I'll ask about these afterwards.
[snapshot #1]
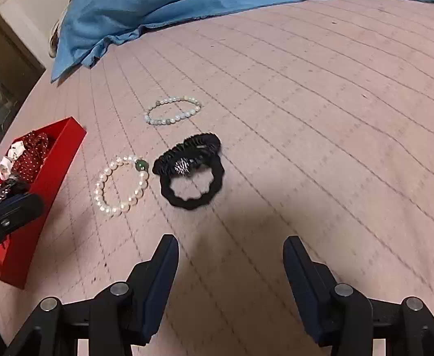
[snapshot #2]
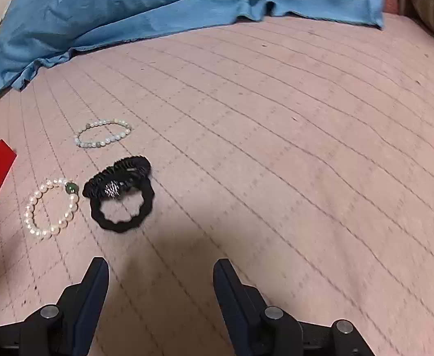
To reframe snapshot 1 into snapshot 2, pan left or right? right
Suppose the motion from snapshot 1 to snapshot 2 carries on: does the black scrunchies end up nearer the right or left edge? left
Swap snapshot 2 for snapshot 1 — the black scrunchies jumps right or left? right
